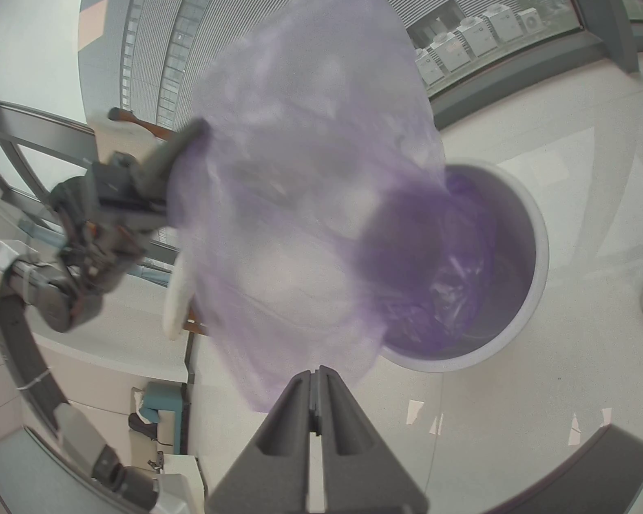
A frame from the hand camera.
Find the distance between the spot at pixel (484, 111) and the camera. The spot at pixel (484, 111) sits about 14.8 inches away.
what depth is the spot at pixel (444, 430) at It's 10.8 inches away.
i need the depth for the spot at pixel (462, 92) I'd say 15.1 inches.
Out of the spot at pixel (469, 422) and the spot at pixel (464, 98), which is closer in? The spot at pixel (469, 422).
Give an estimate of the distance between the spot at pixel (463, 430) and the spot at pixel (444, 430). Straight line: 1.5 inches.
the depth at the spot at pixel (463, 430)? 9.8 inches from the camera.
